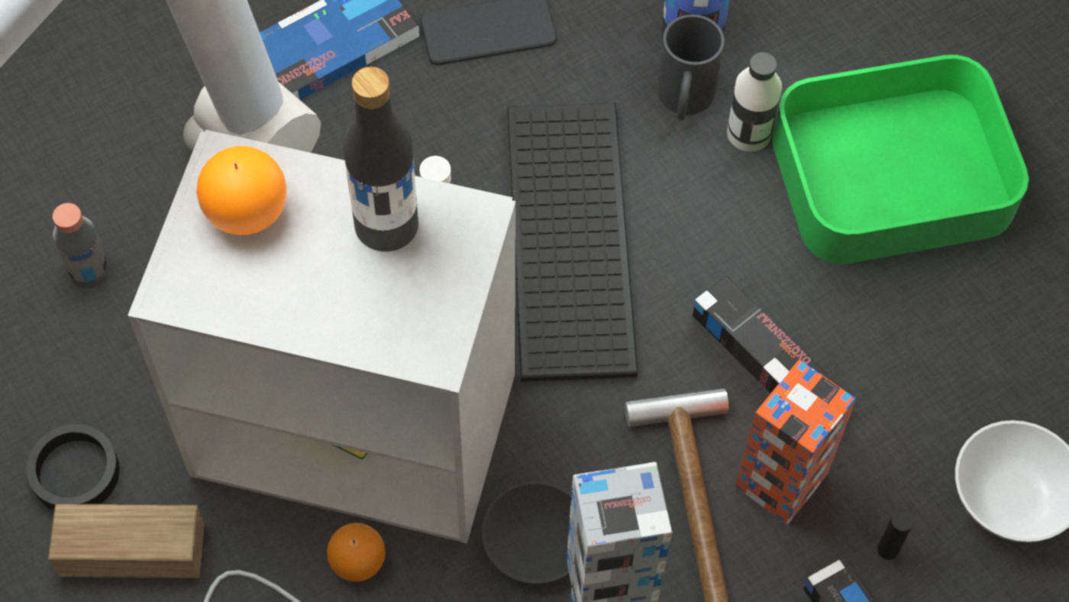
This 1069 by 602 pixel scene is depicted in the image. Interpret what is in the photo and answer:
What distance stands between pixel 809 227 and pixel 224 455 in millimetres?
703

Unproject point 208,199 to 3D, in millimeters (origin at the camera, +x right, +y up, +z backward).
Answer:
(-293, 91, -1709)

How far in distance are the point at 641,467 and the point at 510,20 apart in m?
0.882

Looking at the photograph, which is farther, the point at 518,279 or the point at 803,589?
the point at 518,279

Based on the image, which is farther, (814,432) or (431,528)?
(431,528)

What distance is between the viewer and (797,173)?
2.168m

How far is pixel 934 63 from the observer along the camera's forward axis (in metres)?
2.241

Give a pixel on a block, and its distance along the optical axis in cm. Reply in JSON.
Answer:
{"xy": [127, 541], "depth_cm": 195.8}

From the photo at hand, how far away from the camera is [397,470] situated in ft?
6.724

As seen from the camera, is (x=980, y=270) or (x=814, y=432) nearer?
(x=814, y=432)

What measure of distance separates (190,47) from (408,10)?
54.0 centimetres

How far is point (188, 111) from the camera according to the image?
2271mm

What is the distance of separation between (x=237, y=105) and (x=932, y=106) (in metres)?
0.856

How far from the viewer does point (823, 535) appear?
202.9 centimetres

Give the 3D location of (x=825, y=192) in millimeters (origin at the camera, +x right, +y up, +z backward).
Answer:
(341, 126, -2225)

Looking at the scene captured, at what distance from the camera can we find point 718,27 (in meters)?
2.210

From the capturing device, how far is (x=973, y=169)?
7.356 feet

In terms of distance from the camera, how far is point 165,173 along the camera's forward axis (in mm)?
2230
